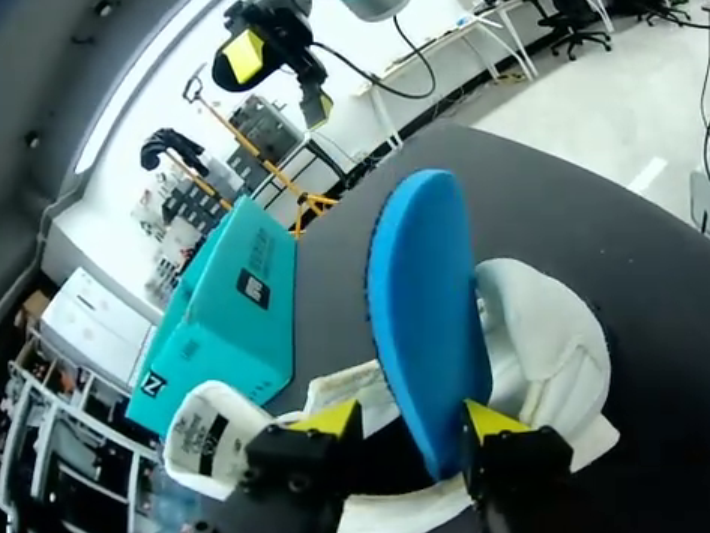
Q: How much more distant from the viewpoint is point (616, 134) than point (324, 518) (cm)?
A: 107cm
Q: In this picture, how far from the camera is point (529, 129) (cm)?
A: 170cm
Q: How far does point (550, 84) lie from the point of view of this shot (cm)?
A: 186cm
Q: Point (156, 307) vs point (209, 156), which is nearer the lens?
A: point (209, 156)
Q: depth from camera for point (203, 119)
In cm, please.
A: 259cm
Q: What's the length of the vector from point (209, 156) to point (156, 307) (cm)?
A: 182cm
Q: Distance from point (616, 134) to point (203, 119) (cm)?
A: 327cm
